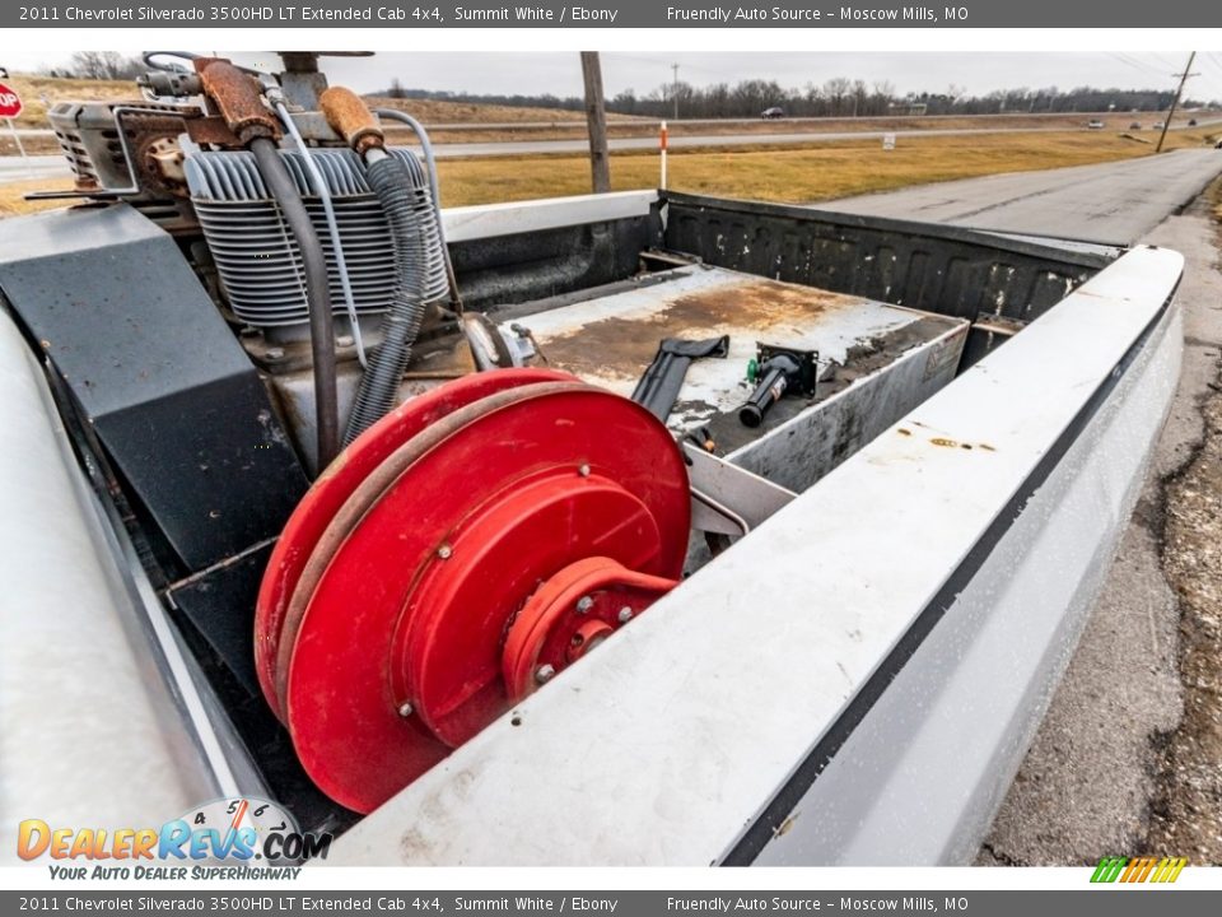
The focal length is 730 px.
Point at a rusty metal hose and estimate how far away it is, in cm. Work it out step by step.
Position in the image: (284, 191)
Endpoints: (227, 61), (337, 451)
Size in pixels = sqrt((337 - 227)^2 + (451 - 61)^2) = 405 px
Real size ≈ 50.1 cm
Depth = focal length * real size / size in pixels = 730 * 50.1 / 405 = 90.3 cm
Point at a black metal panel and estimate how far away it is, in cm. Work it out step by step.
Position in the image: (878, 257)
Endpoints: (668, 227), (1088, 277)
Size in pixels = sqrt((1088 - 668)^2 + (277 - 227)^2) = 423 px
Real size ≈ 130.4 cm
Depth = focal length * real size / size in pixels = 730 * 130.4 / 423 = 225.0 cm
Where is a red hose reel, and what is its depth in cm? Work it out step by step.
Position in the image: (461, 568)
Endpoints: (285, 721), (640, 408)
Size in pixels = sqrt((640 - 285)^2 + (721 - 408)^2) = 473 px
Real size ≈ 49.2 cm
Depth = focal length * real size / size in pixels = 730 * 49.2 / 473 = 75.9 cm
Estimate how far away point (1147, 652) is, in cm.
159.8
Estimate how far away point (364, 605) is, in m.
0.72
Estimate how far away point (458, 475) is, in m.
0.75
